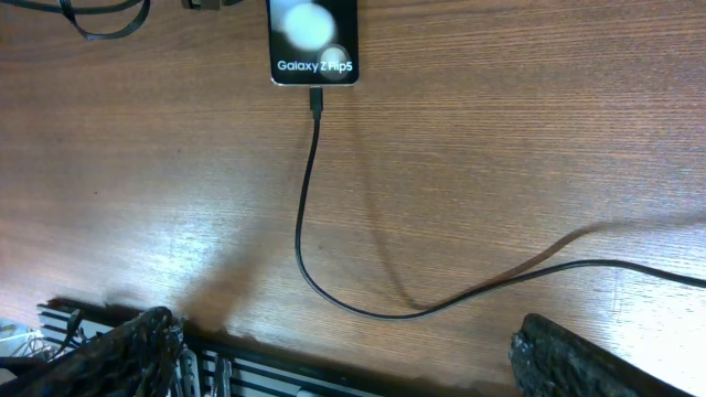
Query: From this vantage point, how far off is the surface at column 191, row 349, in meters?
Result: 0.404 m
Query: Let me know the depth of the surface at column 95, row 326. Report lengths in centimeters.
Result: 44.7 cm
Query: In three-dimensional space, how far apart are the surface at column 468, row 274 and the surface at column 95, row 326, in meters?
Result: 0.457 m
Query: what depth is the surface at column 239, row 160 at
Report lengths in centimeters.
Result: 35.6 cm
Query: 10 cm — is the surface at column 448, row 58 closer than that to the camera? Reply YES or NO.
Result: NO
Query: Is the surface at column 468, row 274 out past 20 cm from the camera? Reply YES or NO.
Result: YES
